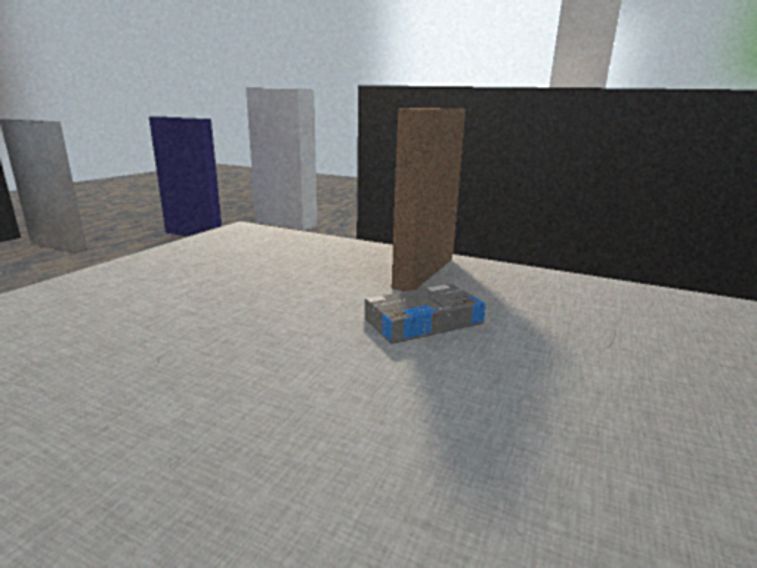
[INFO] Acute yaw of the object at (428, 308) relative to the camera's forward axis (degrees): 63
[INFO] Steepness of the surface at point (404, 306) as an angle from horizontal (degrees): 0
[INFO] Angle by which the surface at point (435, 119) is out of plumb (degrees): 0
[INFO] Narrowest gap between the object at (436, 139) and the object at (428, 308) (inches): 1
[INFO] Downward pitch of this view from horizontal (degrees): 21
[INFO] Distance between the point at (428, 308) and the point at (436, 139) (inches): 5
